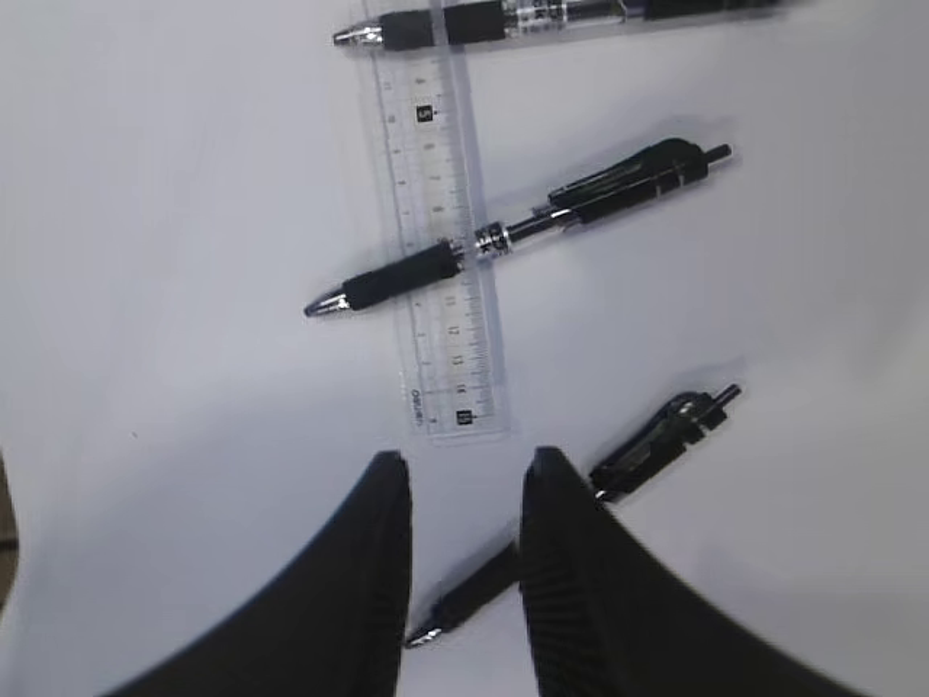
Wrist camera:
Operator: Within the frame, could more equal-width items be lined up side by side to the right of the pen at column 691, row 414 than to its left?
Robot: no
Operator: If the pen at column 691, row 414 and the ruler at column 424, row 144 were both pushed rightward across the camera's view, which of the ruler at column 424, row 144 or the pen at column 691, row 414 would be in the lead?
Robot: the pen
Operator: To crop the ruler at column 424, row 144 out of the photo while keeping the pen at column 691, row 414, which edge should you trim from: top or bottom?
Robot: top
